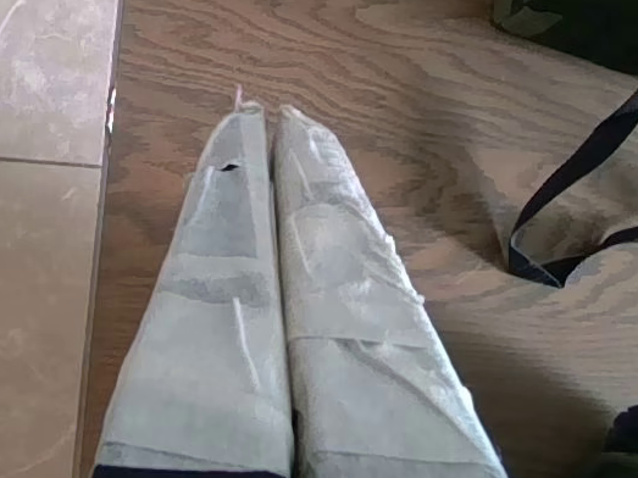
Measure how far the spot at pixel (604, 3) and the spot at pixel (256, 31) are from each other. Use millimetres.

247 mm.

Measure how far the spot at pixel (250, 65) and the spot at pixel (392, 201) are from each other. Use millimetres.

154 mm.

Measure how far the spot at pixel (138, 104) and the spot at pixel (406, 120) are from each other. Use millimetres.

212 mm.

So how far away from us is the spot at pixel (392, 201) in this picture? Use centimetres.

62.7 cm.

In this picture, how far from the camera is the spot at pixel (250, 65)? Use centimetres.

61.4 cm.

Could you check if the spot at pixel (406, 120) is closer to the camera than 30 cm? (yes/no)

No.

